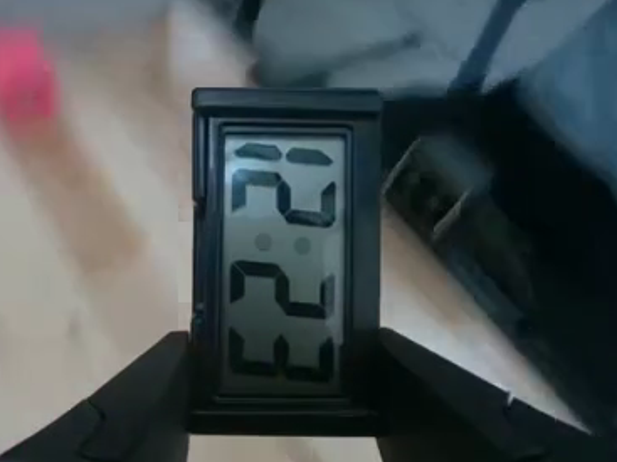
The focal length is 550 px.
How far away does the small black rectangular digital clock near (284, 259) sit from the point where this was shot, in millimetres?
99mm
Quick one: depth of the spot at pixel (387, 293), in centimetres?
32.1cm
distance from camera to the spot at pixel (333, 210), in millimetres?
100mm
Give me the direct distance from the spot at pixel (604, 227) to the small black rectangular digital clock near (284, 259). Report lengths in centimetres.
72.6cm
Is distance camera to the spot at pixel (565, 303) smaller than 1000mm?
Yes
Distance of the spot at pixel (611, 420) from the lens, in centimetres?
31.8cm
